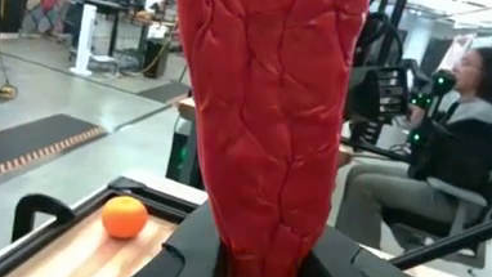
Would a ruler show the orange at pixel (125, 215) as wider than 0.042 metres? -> Yes.
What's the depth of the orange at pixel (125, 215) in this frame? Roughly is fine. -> Somewhere near 0.70 metres.
